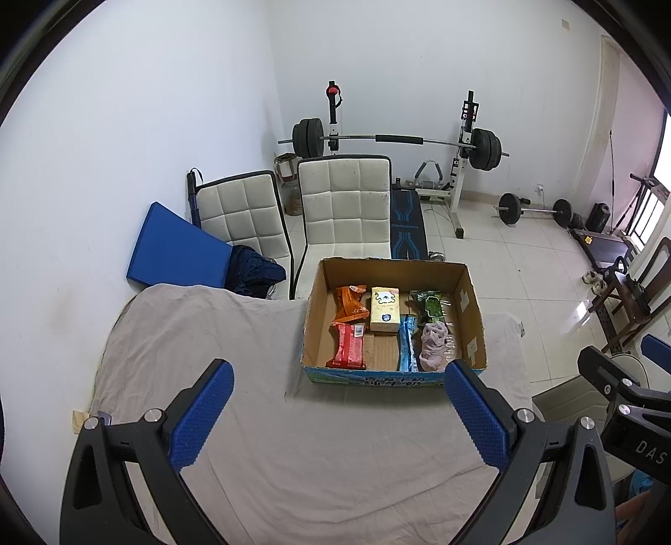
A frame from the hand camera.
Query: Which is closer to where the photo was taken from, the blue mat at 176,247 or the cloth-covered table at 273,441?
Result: Between the blue mat at 176,247 and the cloth-covered table at 273,441, the one more in the foreground is the cloth-covered table.
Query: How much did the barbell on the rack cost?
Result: I can't tell its price from the photo.
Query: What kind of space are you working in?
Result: I'm in a white-walled room with a tiled floor and exercise equipment.
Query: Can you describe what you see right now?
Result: I see an open cardboard box of small packaged items on a cloth-covered surface, with two white chairs and barbells behind it and my gripper's blue-padded jaws in front.
